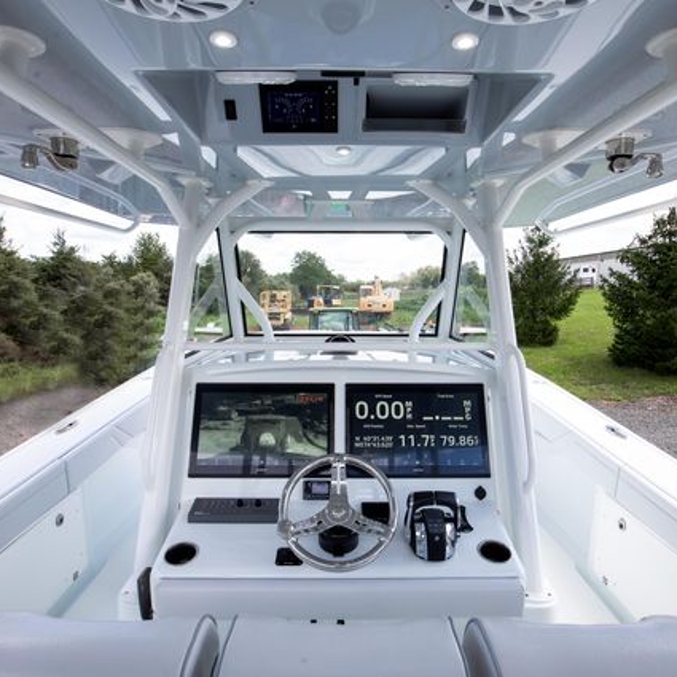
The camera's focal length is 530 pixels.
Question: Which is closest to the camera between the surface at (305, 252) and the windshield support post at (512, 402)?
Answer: The windshield support post at (512, 402)

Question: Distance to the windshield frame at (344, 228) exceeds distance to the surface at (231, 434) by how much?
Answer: Roughly 2.3 feet

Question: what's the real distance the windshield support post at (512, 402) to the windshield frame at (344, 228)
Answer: Roughly 4.1 feet

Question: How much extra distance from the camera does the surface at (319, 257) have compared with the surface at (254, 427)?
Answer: Roughly 4.2 feet

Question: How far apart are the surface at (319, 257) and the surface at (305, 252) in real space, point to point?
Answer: Roughly 0.3 feet

